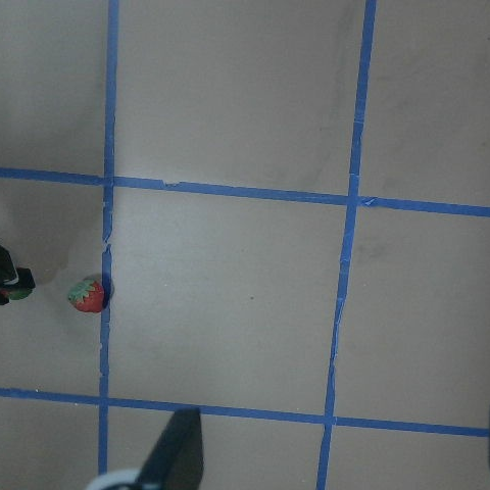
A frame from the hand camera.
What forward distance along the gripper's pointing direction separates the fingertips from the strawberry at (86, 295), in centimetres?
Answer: 30.0 cm
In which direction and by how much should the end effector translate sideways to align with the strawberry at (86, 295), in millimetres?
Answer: left by 231 mm
